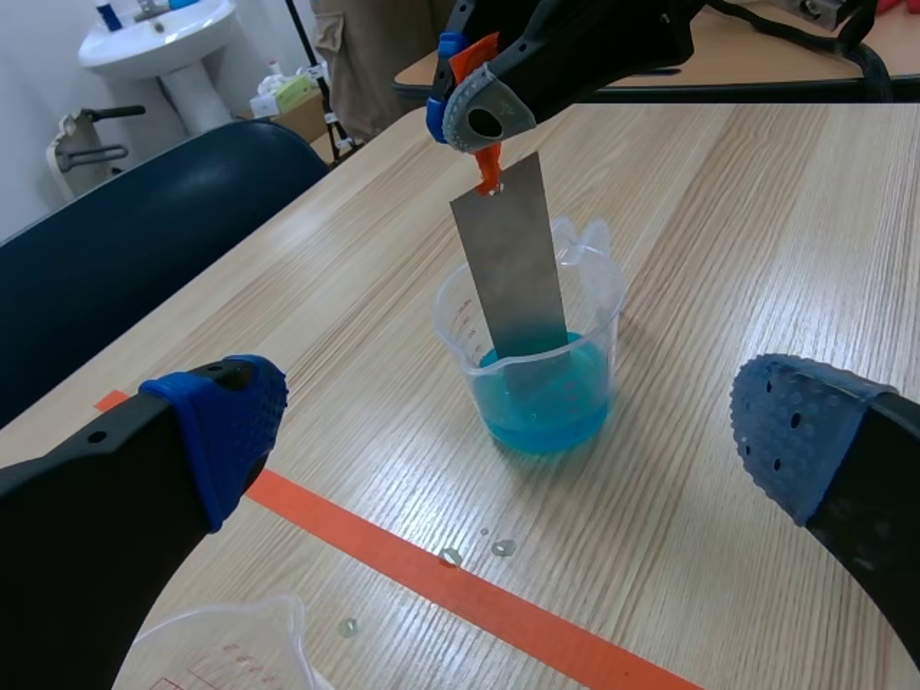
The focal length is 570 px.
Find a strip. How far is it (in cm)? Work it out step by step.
Location: (598, 664)
Endpoints: (459, 615), (478, 576)
Size in the image = sqrt((478 - 459)**2 + (615 - 576)**2) = 43 px
Real size ~ 1.9 cm
Distance = focal length * real size / size in the image = 570 * 1.9 / 43 = 25.2 cm
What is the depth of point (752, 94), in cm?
55.9
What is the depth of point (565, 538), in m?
0.27
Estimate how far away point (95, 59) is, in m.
1.83
